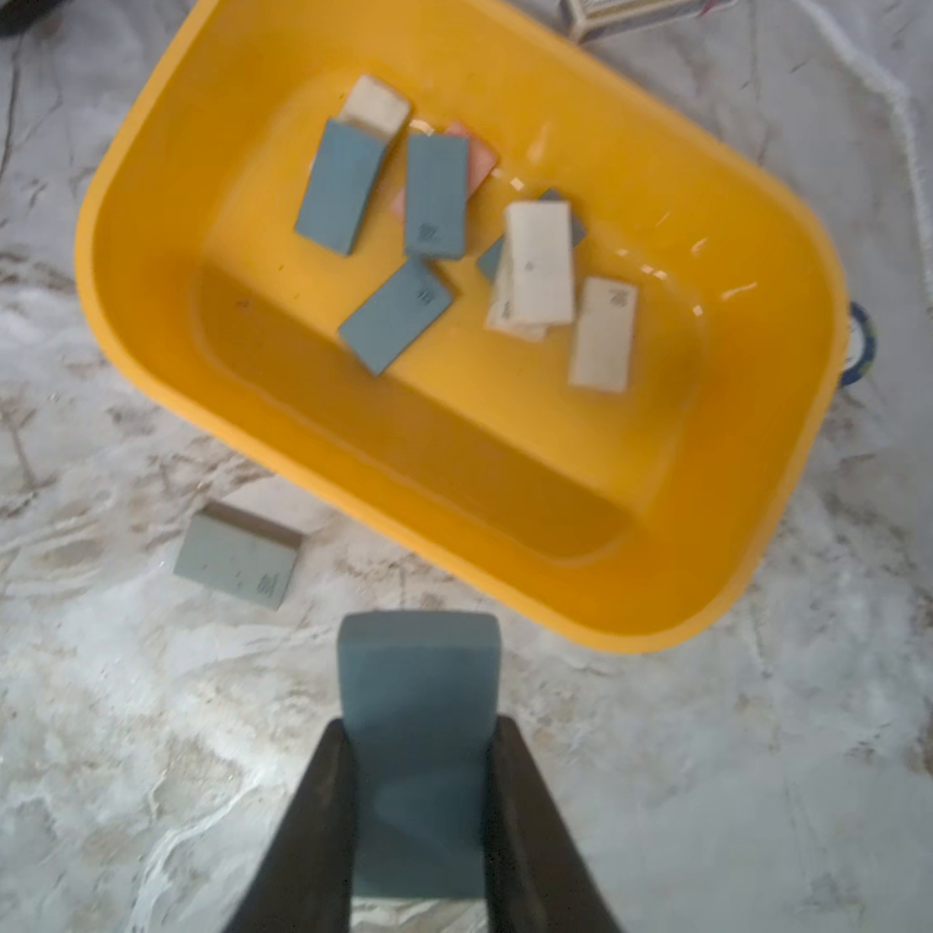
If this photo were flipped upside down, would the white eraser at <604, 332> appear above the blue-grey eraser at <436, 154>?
yes
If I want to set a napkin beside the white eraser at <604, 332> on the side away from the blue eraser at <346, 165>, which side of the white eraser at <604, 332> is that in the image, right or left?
right
